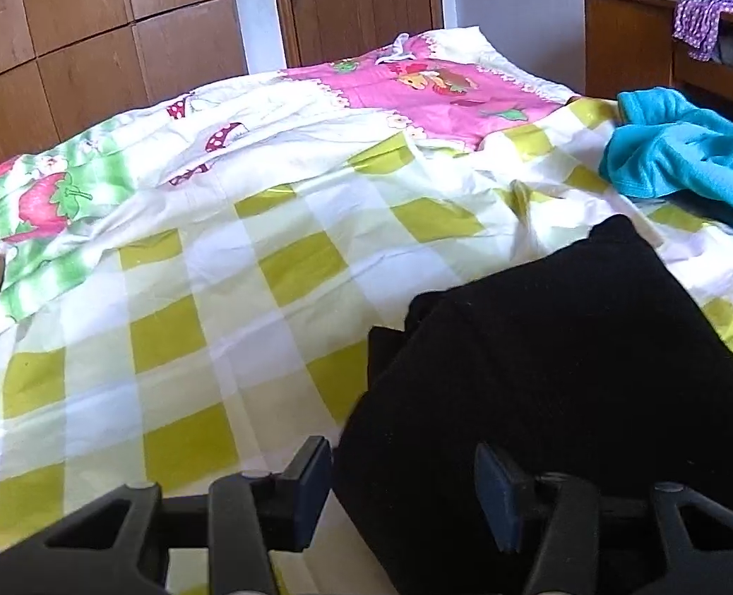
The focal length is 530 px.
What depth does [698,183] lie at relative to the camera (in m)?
0.367

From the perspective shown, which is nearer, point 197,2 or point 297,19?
point 197,2

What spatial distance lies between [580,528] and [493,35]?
2.816m

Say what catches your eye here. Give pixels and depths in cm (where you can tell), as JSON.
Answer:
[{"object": "checked bedsheet", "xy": [226, 276], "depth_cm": 38.9}, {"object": "black garment", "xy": [572, 346]}]

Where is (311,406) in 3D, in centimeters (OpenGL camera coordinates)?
(-3.1, -6.0, -28.7)

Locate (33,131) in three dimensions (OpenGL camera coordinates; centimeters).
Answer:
(-134.7, 68.4, -174.7)

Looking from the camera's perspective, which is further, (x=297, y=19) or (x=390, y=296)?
(x=297, y=19)

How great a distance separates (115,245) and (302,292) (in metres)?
0.201

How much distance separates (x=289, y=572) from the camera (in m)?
0.209

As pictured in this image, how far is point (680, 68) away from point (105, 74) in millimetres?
1944

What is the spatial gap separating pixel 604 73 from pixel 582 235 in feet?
3.741

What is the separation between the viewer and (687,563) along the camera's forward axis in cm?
5.8

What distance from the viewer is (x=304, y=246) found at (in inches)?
15.42

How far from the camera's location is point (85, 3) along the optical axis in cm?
157.7

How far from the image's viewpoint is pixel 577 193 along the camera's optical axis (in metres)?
0.447

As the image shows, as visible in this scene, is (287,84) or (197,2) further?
(197,2)

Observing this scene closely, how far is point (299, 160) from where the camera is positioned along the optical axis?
0.488m

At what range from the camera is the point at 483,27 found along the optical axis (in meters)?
2.504
